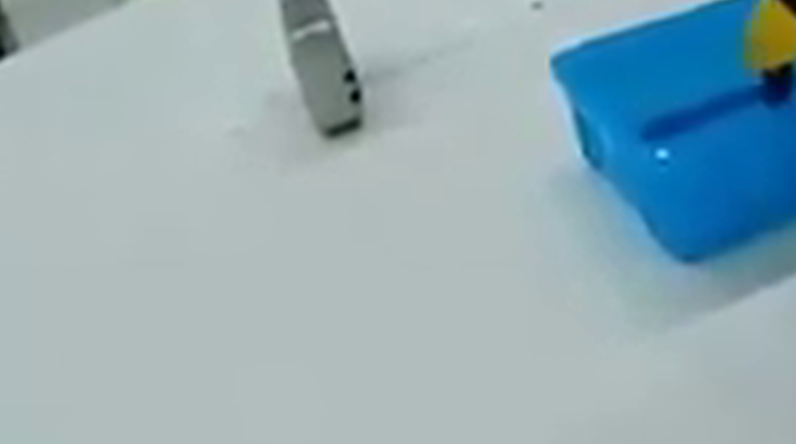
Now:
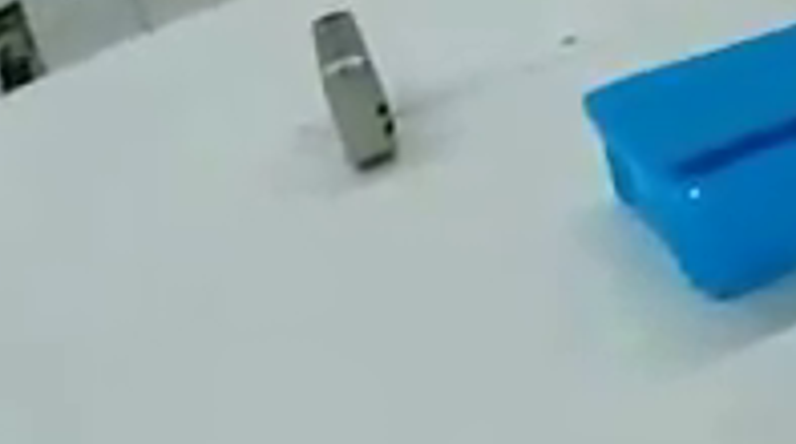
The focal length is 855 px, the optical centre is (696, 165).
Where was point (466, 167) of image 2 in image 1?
[435, 133]
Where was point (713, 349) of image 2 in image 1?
[683, 313]
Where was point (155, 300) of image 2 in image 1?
[125, 274]
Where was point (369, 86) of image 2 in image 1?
[335, 53]
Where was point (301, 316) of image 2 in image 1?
[269, 287]
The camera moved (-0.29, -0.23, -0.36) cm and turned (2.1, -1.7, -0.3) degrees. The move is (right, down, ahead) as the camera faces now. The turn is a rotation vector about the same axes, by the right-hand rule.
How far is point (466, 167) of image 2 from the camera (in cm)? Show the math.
Same point in image 1: (435, 133)
Lens distortion: too large to triangulate
Depth: about 46.3 cm
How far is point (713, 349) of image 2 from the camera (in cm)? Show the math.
Same point in image 1: (683, 313)
Lens distortion: small
With the camera's turn undone = (683, 313) rotated by (-2.1, 1.7, 0.3) degrees = (708, 345)
Parallax in x = 708 - 713 = -5 px, too small to triangulate
Depth: about 31.1 cm
